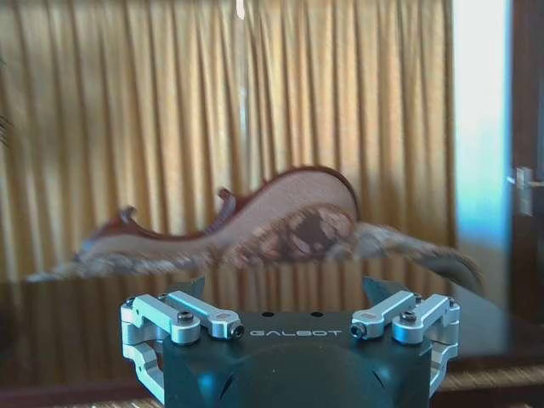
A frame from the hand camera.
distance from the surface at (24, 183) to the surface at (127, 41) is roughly 129 centimeters
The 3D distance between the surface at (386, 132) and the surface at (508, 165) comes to 101 centimeters.
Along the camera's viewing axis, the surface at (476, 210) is 203 centimeters out.
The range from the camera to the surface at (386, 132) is 262 centimeters.
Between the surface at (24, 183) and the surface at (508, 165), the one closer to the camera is the surface at (508, 165).
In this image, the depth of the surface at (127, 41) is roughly 239 centimeters.
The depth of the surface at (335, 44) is 253 centimeters.
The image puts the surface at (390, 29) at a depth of 256 centimeters.
